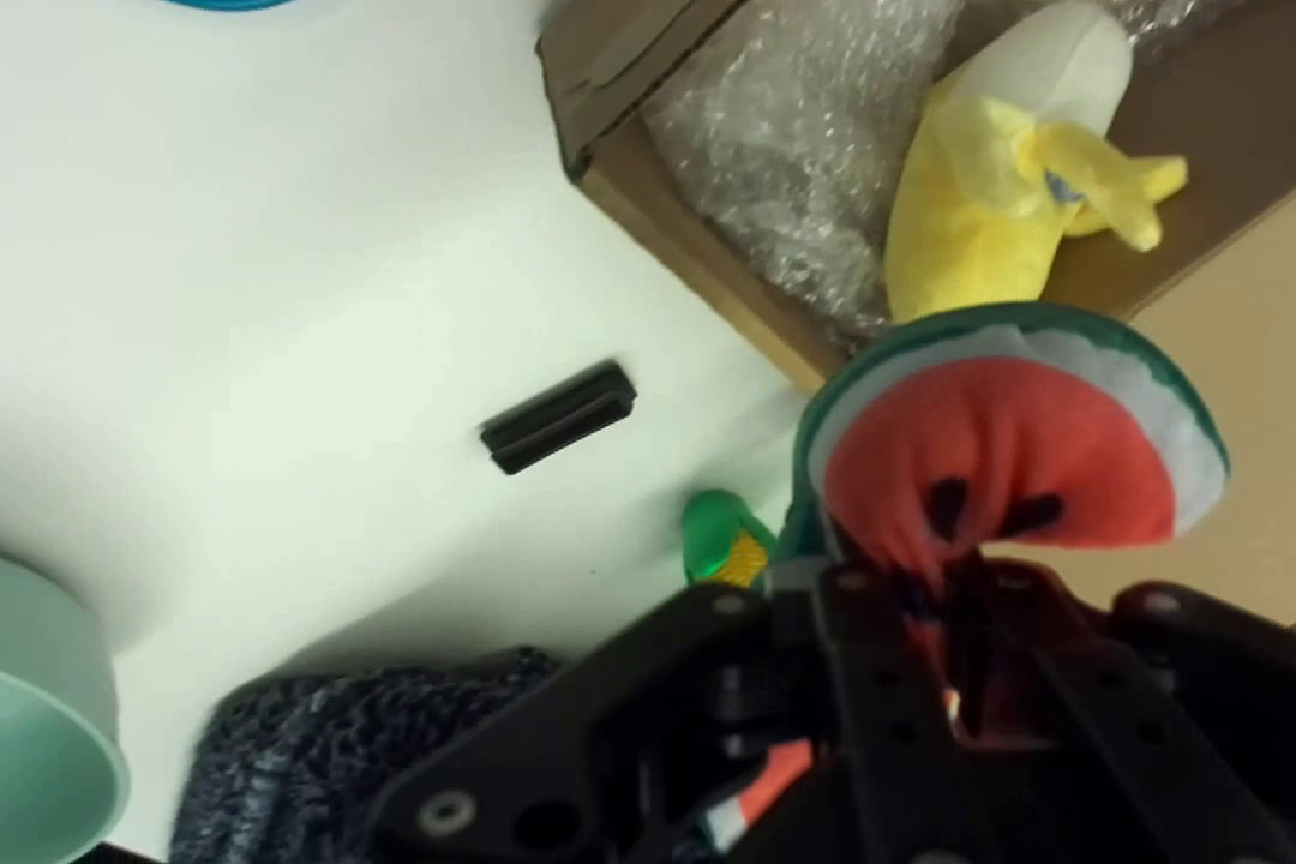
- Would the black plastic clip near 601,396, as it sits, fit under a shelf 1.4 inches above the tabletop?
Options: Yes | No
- Yes
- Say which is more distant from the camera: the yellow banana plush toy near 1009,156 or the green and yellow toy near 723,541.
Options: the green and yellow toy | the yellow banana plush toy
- the green and yellow toy
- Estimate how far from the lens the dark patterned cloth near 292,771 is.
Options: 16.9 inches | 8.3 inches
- 16.9 inches
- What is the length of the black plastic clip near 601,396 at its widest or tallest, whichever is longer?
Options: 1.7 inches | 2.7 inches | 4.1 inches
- 2.7 inches
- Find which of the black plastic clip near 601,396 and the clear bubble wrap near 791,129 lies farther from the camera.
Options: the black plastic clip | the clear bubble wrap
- the black plastic clip
